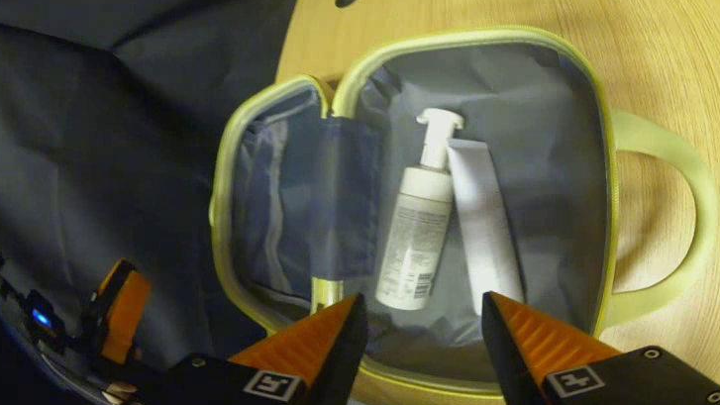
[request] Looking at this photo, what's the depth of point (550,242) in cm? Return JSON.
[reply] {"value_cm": 19.7}
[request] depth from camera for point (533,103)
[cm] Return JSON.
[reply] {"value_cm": 20.4}
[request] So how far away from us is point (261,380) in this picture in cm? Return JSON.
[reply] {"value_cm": 7.9}
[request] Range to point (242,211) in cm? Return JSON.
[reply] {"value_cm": 38.5}
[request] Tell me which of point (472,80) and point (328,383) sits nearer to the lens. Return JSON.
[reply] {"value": "point (328,383)"}
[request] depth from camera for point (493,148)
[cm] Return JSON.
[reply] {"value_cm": 23.2}
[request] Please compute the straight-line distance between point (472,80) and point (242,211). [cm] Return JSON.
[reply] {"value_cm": 31.5}
